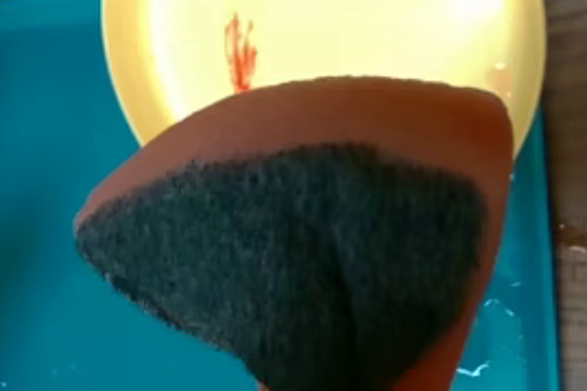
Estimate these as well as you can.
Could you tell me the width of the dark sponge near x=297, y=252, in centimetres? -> Something like 3.5 cm.
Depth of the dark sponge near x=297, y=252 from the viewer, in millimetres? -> Roughly 82 mm from the viewpoint.
